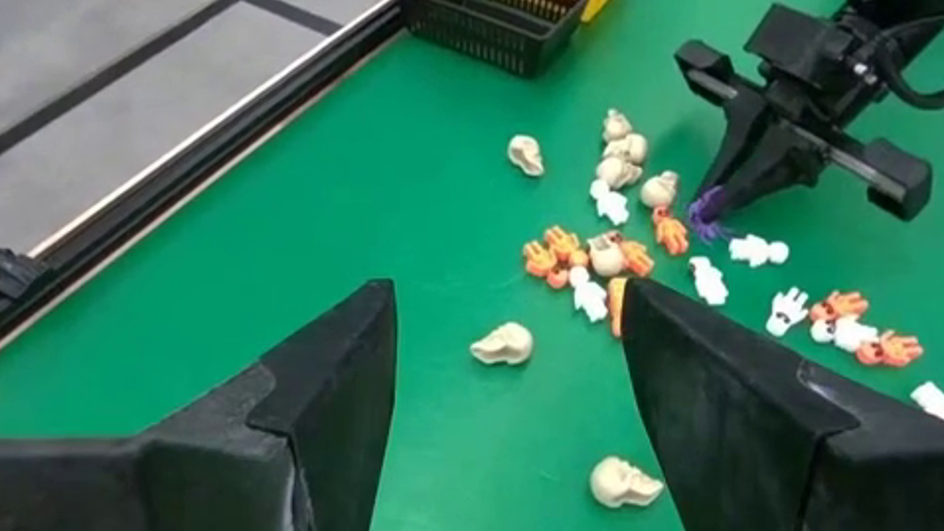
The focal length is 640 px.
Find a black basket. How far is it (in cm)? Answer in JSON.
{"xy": [520, 6], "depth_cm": 59.6}
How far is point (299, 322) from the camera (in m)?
0.379
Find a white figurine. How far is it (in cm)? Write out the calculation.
Pixel: (623, 486)
Endpoints: (592, 470), (648, 503)
Size in the image = √((648 - 592)² + (503 - 470)²) = 65 px
Physical size ≈ 3.1 cm
Distance = focal length · physical size / size in the image = 640 · 3.1 / 65 = 30.5 cm
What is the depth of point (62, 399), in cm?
34.4
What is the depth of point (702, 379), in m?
0.078
